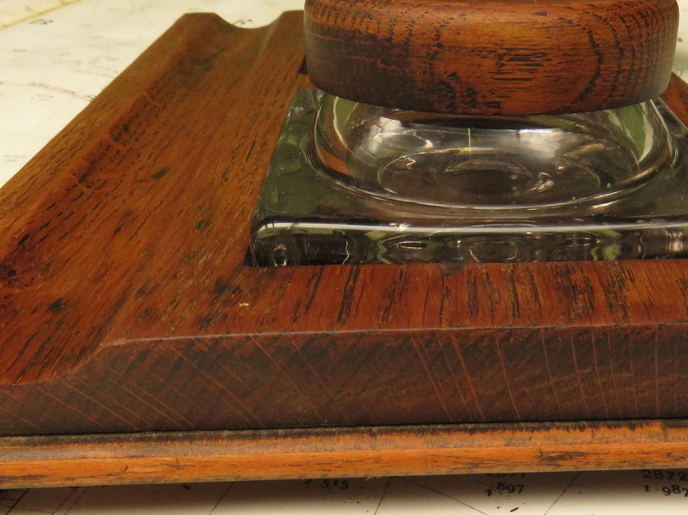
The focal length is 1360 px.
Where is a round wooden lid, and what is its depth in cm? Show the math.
Location: (489, 34)
Edges: (304, 31), (673, 38)
Span in the image = √((673 - 304)² + (38 - 31)²) = 369 px
Physical span ≈ 6.9 cm
Distance = focal length × physical span / span in the image = 1360 × 6.9 / 369 = 25.4 cm
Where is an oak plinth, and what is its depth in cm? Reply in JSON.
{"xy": [354, 339], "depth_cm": 22.8}
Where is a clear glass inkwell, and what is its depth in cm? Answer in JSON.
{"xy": [494, 134], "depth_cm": 28.1}
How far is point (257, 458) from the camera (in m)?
0.233
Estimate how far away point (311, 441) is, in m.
0.234
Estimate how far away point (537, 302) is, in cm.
23.4
